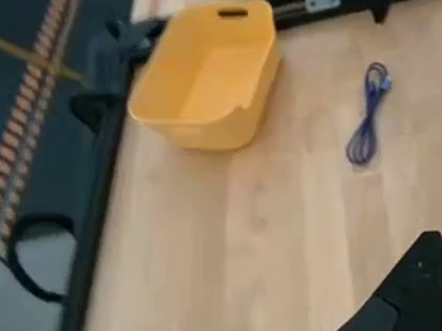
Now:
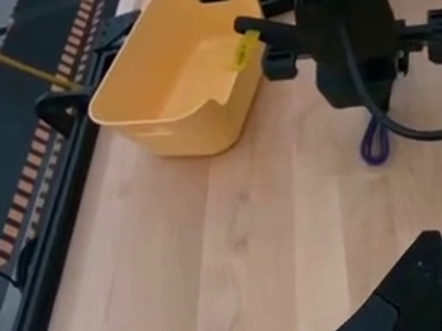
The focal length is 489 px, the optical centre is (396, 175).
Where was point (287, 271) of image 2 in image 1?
[299, 248]
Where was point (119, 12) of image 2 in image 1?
[135, 16]
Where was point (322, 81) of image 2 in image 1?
moved
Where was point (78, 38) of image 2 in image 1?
[55, 19]
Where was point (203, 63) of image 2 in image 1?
[219, 69]
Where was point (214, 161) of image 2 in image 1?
[233, 156]
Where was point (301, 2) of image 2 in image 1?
moved
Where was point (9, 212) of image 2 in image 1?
out of view
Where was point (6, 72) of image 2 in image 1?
out of view
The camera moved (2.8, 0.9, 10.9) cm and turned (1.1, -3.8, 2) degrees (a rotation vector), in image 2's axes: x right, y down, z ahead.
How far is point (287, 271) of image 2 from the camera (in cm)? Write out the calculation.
In image 1: (299, 248)
Lens distortion: small
Corrected for the turn = (299, 248) rotated by (-1.1, 3.8, -2) degrees = (335, 260)
Disparity in x = 335 - 287 = 48 px
Pixels from centre = 335 - 396 = -61 px
Depth = (focal length * move right - pixels from centre * move ahead) / disparity = (489 * 2.8 - (-61) * 10.9) / 48 = (1369.2 - (-664.9)) / 48 = 2034.1 / 48 = 42.4 cm
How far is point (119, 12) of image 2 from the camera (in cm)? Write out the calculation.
In image 1: (135, 16)
Lens distortion: small
Corrected for the turn = (135, 16) rotated by (-1.1, 3.8, -2) degrees = (172, 40)
Disparity in x = 172 - 119 = 53 px
Pixels from centre = 172 - 396 = -224 px
Depth = (focal length * move right - pixels from centre * move ahead) / disparity = (489 * 2.8 - (-224) * 10.9) / 53 = (1369.2 - (-2441.6)) / 53 = 3810.8 / 53 = 71.9 cm
